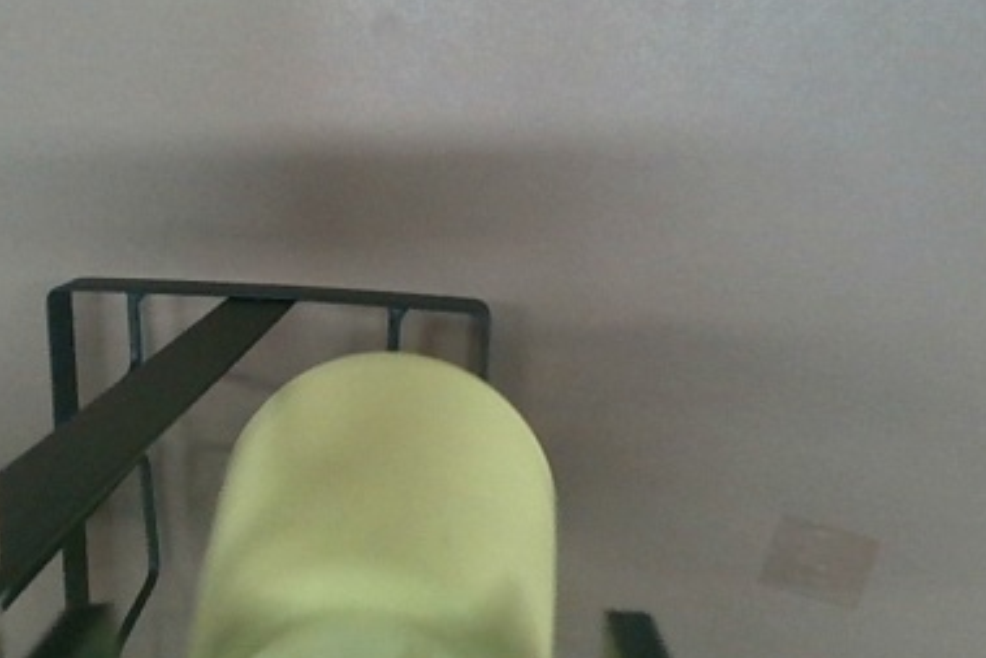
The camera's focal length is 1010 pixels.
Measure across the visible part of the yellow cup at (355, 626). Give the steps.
Real span ≈ 6.1 cm
Endpoints: (195, 614), (551, 641)
Span in the image = √((551 - 195)² + (641 - 614)²) = 357 px
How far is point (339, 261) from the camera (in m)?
0.294
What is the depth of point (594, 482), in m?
0.300
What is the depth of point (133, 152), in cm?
29.4
